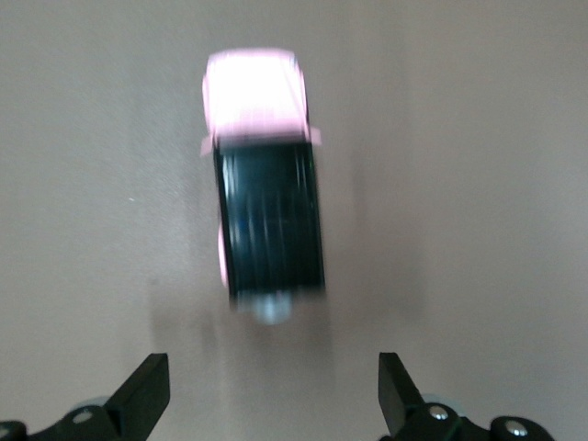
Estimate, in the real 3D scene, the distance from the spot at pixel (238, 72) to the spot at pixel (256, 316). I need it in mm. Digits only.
125
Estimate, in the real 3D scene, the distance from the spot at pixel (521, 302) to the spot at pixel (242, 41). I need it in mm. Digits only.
224
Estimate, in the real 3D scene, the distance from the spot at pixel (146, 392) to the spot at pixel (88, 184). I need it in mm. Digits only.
112
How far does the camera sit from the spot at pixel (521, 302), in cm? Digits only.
21.6
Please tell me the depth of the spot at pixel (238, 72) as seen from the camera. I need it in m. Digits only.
0.141
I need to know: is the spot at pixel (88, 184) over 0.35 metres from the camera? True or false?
False.
